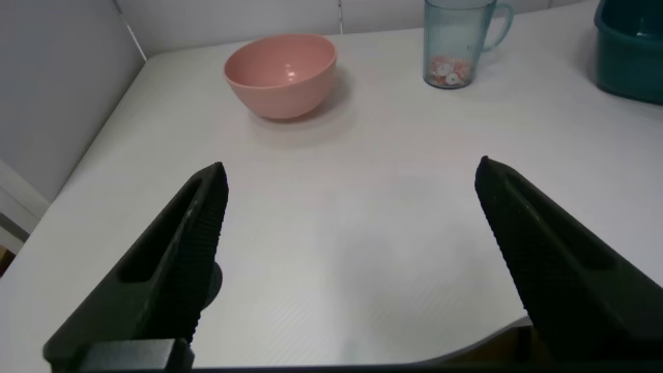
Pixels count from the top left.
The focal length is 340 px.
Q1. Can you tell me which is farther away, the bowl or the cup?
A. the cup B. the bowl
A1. B

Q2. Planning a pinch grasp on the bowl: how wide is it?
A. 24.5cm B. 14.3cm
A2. B

